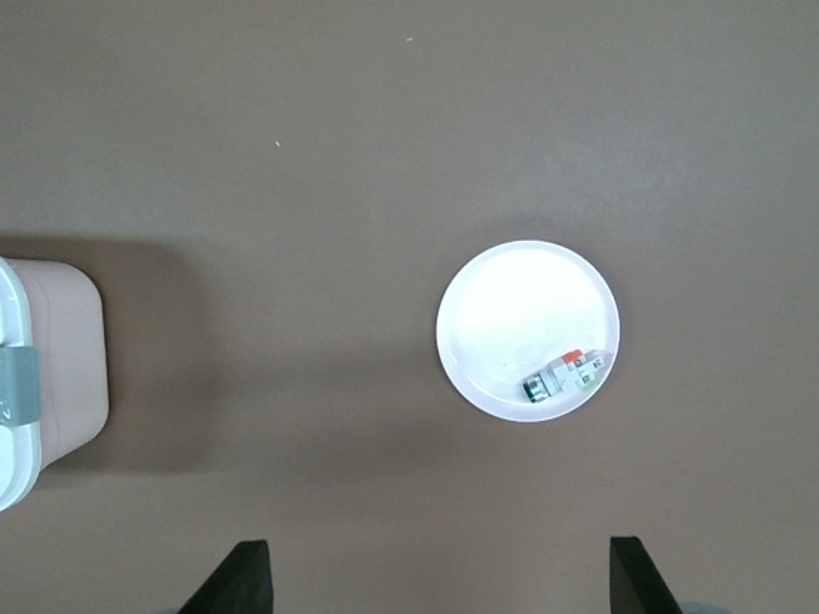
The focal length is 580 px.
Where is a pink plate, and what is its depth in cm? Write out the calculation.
Pixel: (491, 339)
Edge pixels: (436, 331), (620, 331)
Size in pixels = 620 − 436 = 184 px
Actual size ≈ 18.1 cm
Depth = focal length × actual size ÷ size in pixels = 580 × 18.1 ÷ 184 = 57.1 cm
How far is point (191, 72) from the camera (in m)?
0.569
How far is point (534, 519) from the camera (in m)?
0.618
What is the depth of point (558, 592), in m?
0.627
